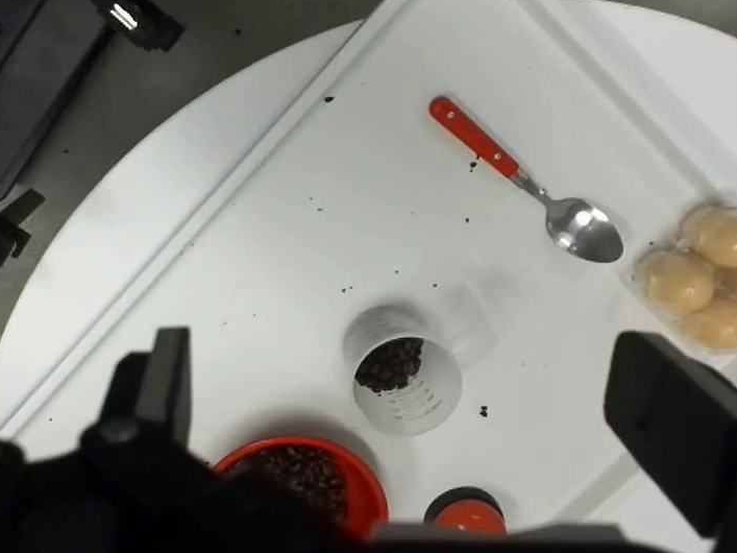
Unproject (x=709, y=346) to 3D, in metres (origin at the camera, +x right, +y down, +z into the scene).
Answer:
(0.269, 0.056, 0.662)

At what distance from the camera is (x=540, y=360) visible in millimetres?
691

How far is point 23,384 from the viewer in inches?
24.36

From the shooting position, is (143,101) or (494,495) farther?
(143,101)

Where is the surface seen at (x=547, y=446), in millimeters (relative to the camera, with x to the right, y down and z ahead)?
(157, 152, 719)

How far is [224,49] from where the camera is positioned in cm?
125.0

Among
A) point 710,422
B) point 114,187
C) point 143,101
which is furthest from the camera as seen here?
point 143,101

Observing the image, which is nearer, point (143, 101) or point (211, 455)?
point (211, 455)

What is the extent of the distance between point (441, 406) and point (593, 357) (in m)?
0.147

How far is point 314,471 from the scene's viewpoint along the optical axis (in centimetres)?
66.5

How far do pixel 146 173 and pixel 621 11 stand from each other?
38.5cm

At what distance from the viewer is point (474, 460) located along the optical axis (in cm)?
71.1

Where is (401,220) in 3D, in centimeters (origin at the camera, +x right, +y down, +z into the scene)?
(2.5, -4.5, 63.2)

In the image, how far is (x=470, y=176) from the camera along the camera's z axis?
2.069 feet

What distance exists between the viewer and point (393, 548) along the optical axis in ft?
0.315

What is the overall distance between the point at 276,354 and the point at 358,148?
0.186 metres

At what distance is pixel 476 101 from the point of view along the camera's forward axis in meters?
0.614

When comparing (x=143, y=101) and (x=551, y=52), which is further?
(x=143, y=101)

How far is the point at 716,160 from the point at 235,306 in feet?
1.316

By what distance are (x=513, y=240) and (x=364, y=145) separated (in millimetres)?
148

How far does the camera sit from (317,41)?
1.909 ft

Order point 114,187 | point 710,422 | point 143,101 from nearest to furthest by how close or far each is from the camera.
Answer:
point 710,422, point 114,187, point 143,101

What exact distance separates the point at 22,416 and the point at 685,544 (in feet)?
2.010
